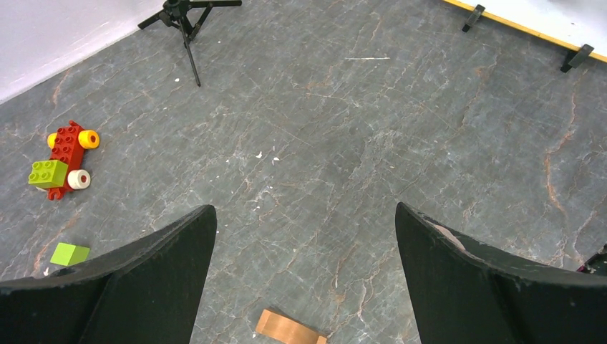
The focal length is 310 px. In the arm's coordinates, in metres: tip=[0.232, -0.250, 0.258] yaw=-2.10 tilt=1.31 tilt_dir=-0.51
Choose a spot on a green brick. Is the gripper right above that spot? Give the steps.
Green brick: at (49, 170)
Going straight down, the gripper lands at: (323, 273)
Error right in the image ≈ -0.353 m
Error up in the image ≈ 0.128 m
Image right, in the arm's axes = (cos(yaw), sin(yaw)) = (cos(-2.10), sin(-2.10)) = (-0.505, -0.863)
Image up, in the arm's axes = (-sin(yaw), cos(yaw)) = (0.863, -0.505)
Move = error right × image right + error up × image up = -0.353 × (-0.505, -0.863) + 0.128 × (0.863, -0.505) = (0.289, 0.240) m
Target = tip + move = (0.232, -0.250) + (0.289, 0.240) = (0.521, -0.010) m
Distance to move = √(0.289² + 0.240²) = 0.376 m
Lined up (within 0.02 m)? 0.376 ≥ 0.02, so no
